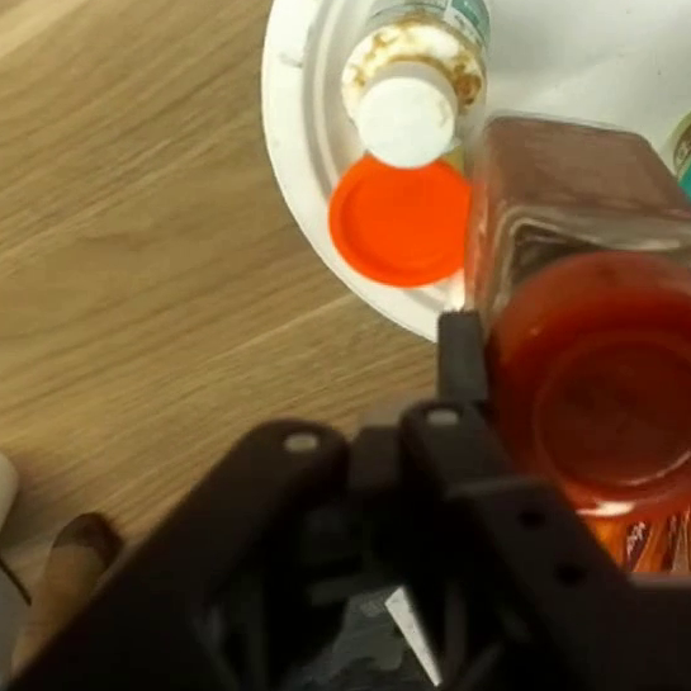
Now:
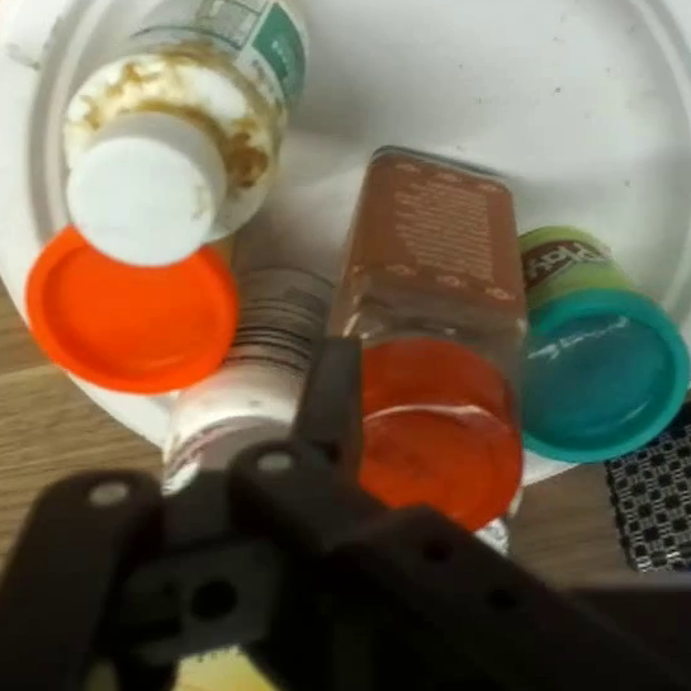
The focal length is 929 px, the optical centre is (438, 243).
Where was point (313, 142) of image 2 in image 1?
[504, 77]
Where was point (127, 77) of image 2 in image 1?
[376, 45]
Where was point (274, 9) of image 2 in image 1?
out of view
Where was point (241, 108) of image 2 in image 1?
[455, 47]
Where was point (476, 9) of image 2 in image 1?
out of view
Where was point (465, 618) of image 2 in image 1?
on the gripper
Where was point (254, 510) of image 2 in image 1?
on the gripper
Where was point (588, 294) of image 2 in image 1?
out of view
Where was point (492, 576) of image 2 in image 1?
on the gripper
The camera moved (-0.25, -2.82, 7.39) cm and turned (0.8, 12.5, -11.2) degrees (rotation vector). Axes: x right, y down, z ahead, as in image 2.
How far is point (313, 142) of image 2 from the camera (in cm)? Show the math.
Match in image 1: (504, 77)
Lens distortion: small
Without the rotation = (504, 77) rotated by (-0.8, -12.5, 11.2) degrees = (332, 86)
Disparity in y = 86 − 142 = -56 px
Pixels from centre = 86 − 243 = -157 px
Depth = (focal length × move down − pixels from centre × move ahead) / disparity = (929 × (-2.82) − (-157) × 7.39) / (-56) = (-2619.78 − (-1160.23)) / (-56) = -1459.55 / (-56) = 26.1 cm
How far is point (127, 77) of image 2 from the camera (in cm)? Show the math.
Match in image 1: (376, 45)
Lens distortion: small
Without the rotation = (376, 45) rotated by (-0.8, -12.5, 11.2) degrees = (208, 23)
Disparity in x = 208 − 127 = 81 px
Pixels from centre = 208 − 438 = -230 px
Depth = (focal length × move right − pixels from centre × move ahead) / disparity = (929 × (-0.25) − (-230) × 7.39) / 81 = (-232.25 − (-1699.7)) / 81 = 1467.45 / 81 = 18.1 cm
